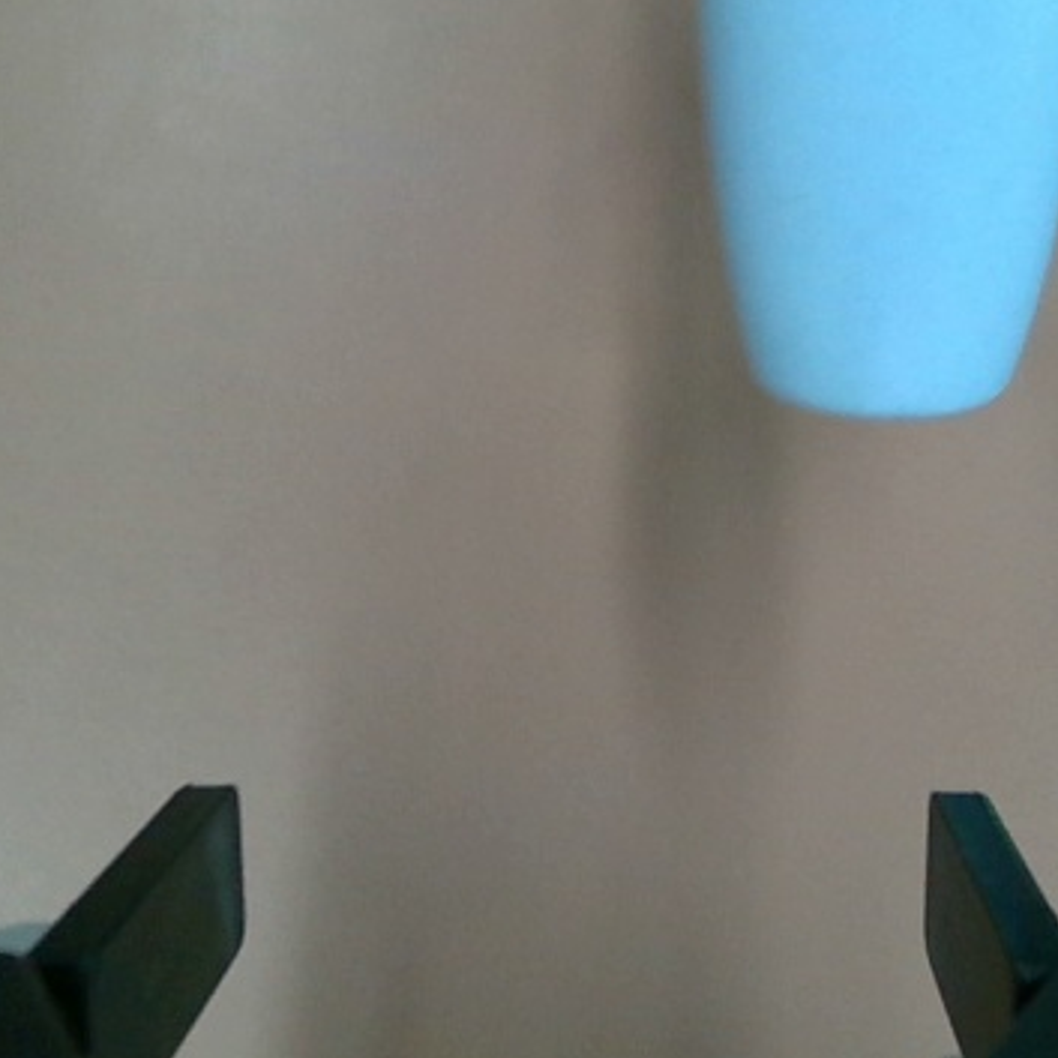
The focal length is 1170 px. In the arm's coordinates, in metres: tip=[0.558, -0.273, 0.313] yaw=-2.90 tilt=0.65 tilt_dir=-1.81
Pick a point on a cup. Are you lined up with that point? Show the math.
Cup: pixel (894, 91)
Where the gripper would land if lowered vertically: (362, 917)
Offset right in the image ≈ 0.069 m
Offset up in the image ≈ 0.153 m
Image right, in the arm's axes = (cos(yaw), sin(yaw)) = (cos(-2.90), sin(-2.90)) = (-0.971, -0.239)
Image up, in the arm's axes = (-sin(yaw), cos(yaw)) = (0.239, -0.971)
Move = offset right * image right + offset up * image up = 0.069 * (-0.971, -0.239) + 0.153 * (0.239, -0.971) = (-0.030, -0.165) m
Target = tip + move = (0.558, -0.273) + (-0.030, -0.165) = (0.528, -0.438) m
Distance to move = sqrt((-0.030)^2 + (-0.165)^2) = 0.168 m
Lined up (within 0.02 m)? 0.168 >= 0.02, so no
